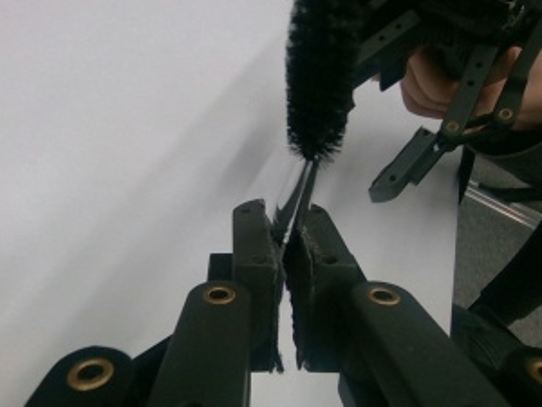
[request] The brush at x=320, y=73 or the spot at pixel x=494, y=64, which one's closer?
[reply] brush at x=320, y=73
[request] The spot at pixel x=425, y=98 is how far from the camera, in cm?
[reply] 26.9
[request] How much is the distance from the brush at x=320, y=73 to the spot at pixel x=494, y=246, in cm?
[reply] 127.4
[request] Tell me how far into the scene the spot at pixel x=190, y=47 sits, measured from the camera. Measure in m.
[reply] 0.373
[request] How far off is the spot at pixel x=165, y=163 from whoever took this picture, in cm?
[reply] 28.2
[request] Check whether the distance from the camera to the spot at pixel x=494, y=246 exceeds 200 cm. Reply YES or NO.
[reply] NO
